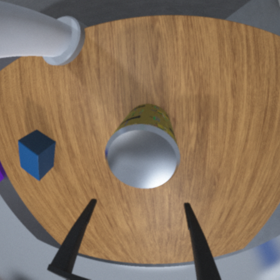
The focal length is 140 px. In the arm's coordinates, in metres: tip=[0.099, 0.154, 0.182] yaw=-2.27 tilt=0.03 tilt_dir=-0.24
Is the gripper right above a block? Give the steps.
Block: pixel (36, 153)
Where the gripper would land: (146, 147)
Offset right in the image ≈ -0.198 m
Offset up in the image ≈ 0.007 m (as if seen from straight overhead; perspective puts the point's pixel below the landing spot)
Image right, in the arm's axes = (cos(yaw), sin(yaw)) = (cos(-2.27), sin(-2.27)) = (-0.644, -0.765)
Image up, in the arm's axes = (-sin(yaw), cos(yaw)) = (0.765, -0.644)
Move = offset right × image right + offset up × image up = -0.198 × (-0.644, -0.765) + 0.007 × (0.765, -0.644) = (0.133, 0.147) m
Goal = tip + move = (0.099, 0.154) + (0.133, 0.147) = (0.232, 0.301) m
Distance to move = √(0.133² + 0.147²) = 0.198 m
Lined up (within 0.02 m)? 0.198 ≥ 0.02, so no
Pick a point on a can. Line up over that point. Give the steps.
Can: pixel (143, 148)
Where the gripper would land: (146, 147)
Offset right in the image ≈ 0.005 m (as if seen from straight overhead; perspective puts the point's pixel left of the landing spot)
Offset up in the image ≈ 0.055 m
Image right, in the arm's axes = (cos(yaw), sin(yaw)) = (cos(-2.27), sin(-2.27)) = (-0.644, -0.765)
Image up, in the arm's axes = (-sin(yaw), cos(yaw)) = (0.765, -0.644)
Move = offset right × image right + offset up × image up = 0.005 × (-0.644, -0.765) + 0.055 × (0.765, -0.644) = (0.039, -0.039) m
Goal = tip + move = (0.099, 0.154) + (0.039, -0.039) = (0.138, 0.115) m
Distance to move = √(0.039² + (-0.039)²) = 0.055 m
Lined up before moving (within 0.02 m)? 0.055 ≥ 0.02, so no
